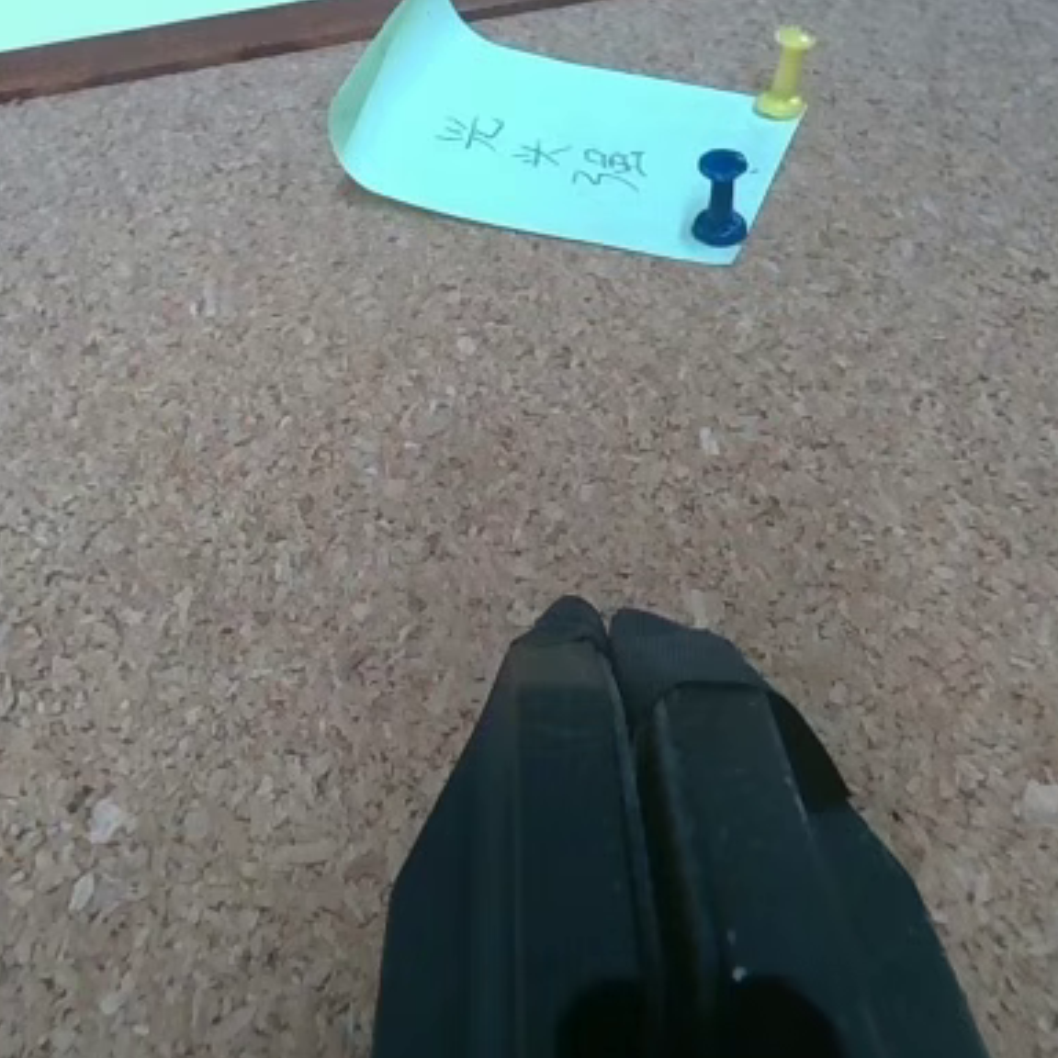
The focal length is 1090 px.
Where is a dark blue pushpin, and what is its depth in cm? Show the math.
Pixel: (720, 224)
Edge pixels: (719, 150), (719, 246)
Size in the image = 246 - 150 = 96 px
Actual size ≈ 1.4 cm
Depth = focal length * actual size / size in the image = 1090 * 1.4 / 96 = 15.9 cm
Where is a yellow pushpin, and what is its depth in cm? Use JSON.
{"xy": [781, 100], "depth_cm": 18.2}
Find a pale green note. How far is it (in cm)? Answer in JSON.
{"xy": [455, 122], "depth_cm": 18.7}
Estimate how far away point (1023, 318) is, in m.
0.14
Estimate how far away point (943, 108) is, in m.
0.18
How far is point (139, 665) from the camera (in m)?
0.12
